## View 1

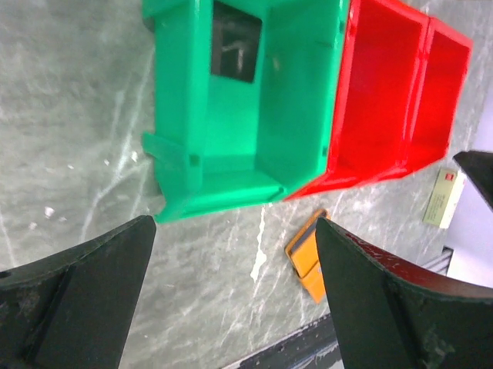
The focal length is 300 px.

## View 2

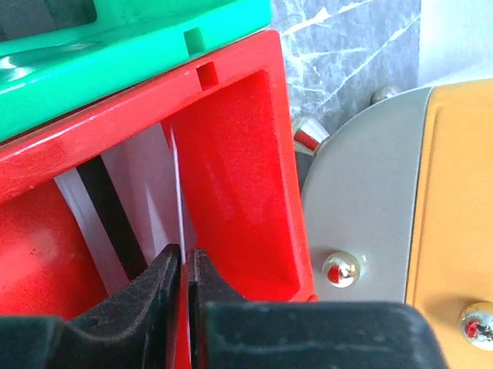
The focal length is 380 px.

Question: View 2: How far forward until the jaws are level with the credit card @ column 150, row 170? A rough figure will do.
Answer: 2 in

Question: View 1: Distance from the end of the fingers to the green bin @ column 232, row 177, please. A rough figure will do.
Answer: 5 in

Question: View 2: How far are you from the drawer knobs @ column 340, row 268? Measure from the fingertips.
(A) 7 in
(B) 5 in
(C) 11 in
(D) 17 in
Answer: B

